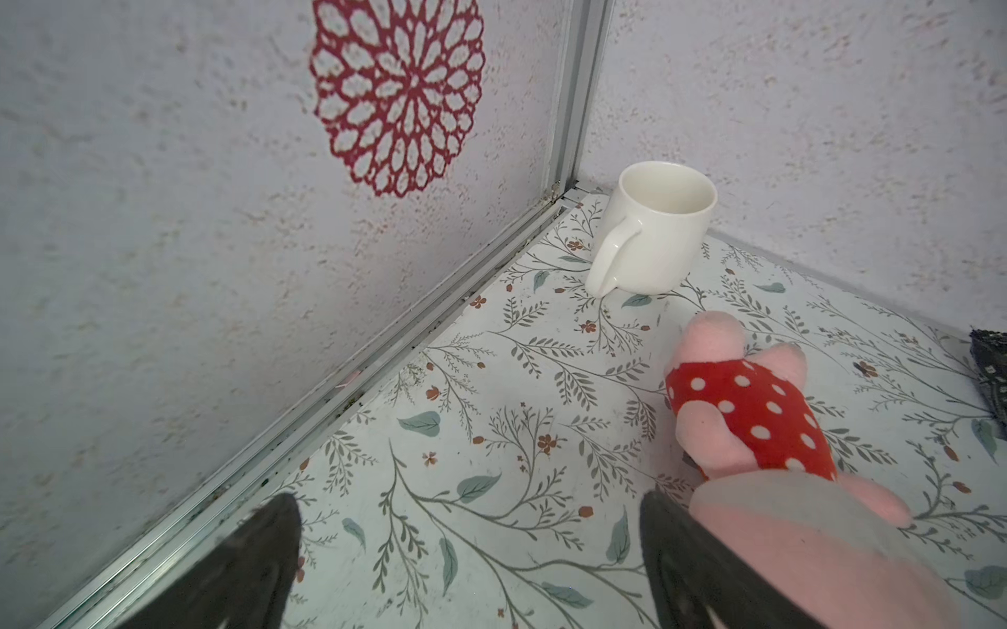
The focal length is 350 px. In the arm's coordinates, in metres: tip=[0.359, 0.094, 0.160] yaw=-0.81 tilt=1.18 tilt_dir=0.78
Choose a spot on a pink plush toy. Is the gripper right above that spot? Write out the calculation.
Pink plush toy: at (809, 522)
Going straight down, the gripper lands at: (491, 579)
Error right in the picture ≈ 0.139 m
Error up in the picture ≈ 0.010 m
Picture right, in the arm's axes = (cos(yaw), sin(yaw)) = (cos(-0.81), sin(-0.81)) = (0.689, -0.724)
Picture up, in the arm's axes = (-sin(yaw), cos(yaw)) = (0.724, 0.689)
Move = error right * picture right + error up * picture up = 0.139 * (0.689, -0.724) + 0.010 * (0.724, 0.689) = (0.103, -0.094) m
Target = tip + move = (0.359, 0.094) + (0.103, -0.094) = (0.462, 0.000) m
Length of the move = sqrt(0.103^2 + (-0.094)^2) = 0.139 m
Lined up (within 0.02 m)? 0.139 >= 0.02, so no
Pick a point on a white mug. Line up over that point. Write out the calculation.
White mug: at (655, 221)
Going straight down, the gripper lands at: (491, 579)
Error right in the picture ≈ 0.138 m
Error up in the picture ≈ 0.211 m
Picture right, in the arm's axes = (cos(yaw), sin(yaw)) = (cos(-0.81), sin(-0.81)) = (0.689, -0.724)
Picture up, in the arm's axes = (-sin(yaw), cos(yaw)) = (0.724, 0.689)
Move = error right * picture right + error up * picture up = 0.138 * (0.689, -0.724) + 0.211 * (0.724, 0.689) = (0.248, 0.045) m
Target = tip + move = (0.359, 0.094) + (0.248, 0.045) = (0.607, 0.139) m
Length of the move = sqrt(0.248^2 + 0.045^2) = 0.252 m
Lined up already (within 0.02 m)? 0.252 >= 0.02, so no
